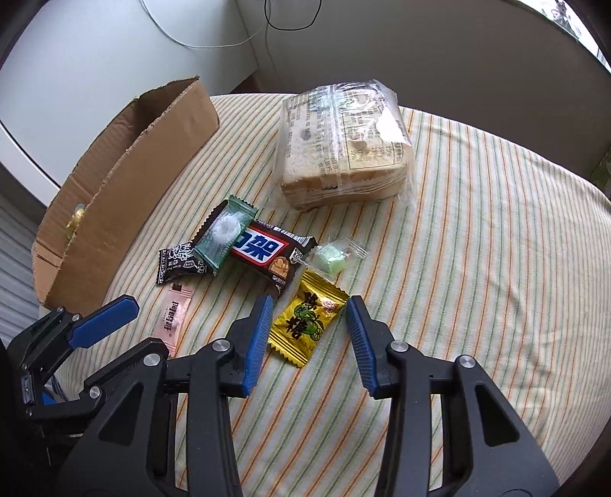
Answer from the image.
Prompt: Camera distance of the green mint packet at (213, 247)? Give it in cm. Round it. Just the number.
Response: 13

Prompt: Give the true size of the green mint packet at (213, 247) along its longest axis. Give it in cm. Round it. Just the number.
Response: 4

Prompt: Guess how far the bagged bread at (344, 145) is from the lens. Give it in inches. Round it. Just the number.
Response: 5

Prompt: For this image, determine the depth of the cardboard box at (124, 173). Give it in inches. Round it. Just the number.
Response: 5

